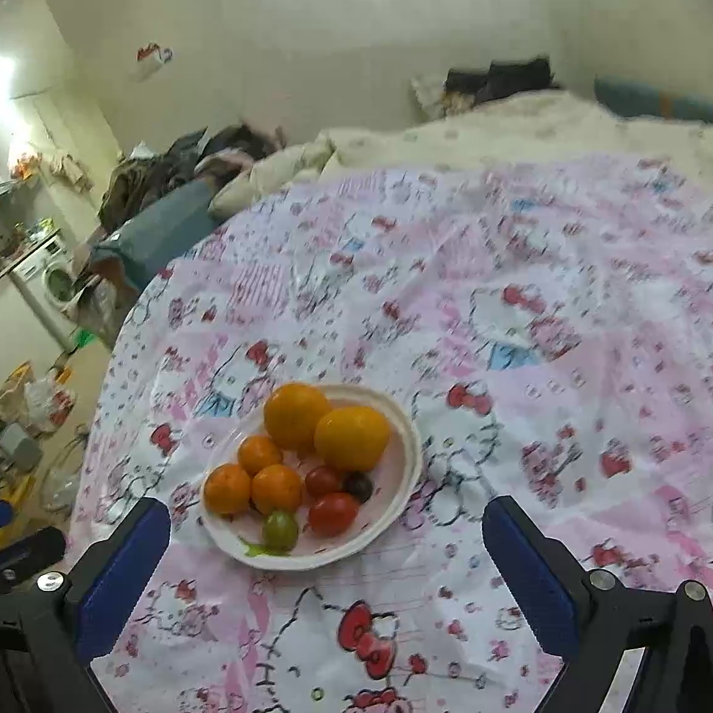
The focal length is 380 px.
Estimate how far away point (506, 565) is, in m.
0.089
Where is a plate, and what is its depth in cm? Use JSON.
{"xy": [397, 470], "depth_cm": 30.1}
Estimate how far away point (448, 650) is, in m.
0.182
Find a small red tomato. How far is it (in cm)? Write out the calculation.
Position in the image: (328, 518)
Endpoints: (314, 532), (351, 495)
Size in pixels = √((351 − 314)² + (532 − 495)²) = 52 px
Actual size ≈ 4.0 cm
Depth = focal length × actual size ÷ size in pixels = 380 × 4.0 ÷ 52 = 29.2 cm
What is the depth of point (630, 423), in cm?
23.7
